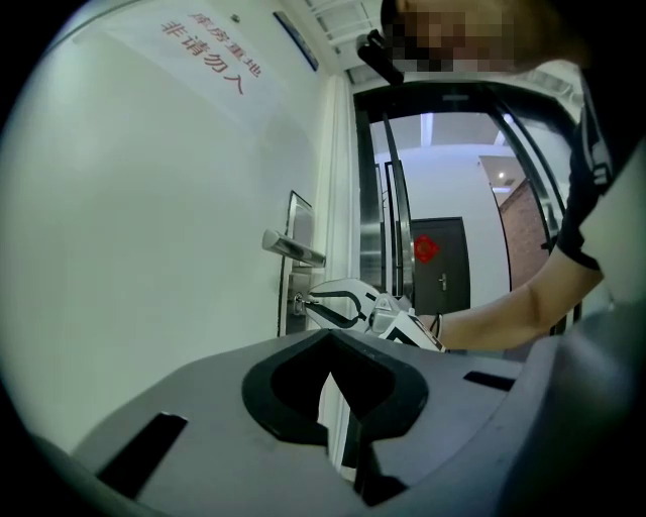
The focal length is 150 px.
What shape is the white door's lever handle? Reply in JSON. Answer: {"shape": "cylindrical"}
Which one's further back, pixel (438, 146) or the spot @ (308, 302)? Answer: pixel (438, 146)
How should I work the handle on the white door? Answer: Grip the lever near its free end and turn it gently without forcing it.
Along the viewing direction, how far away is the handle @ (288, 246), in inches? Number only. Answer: 6.2
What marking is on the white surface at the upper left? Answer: It has two lines of red Chinese characters.
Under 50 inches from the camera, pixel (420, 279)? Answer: nope
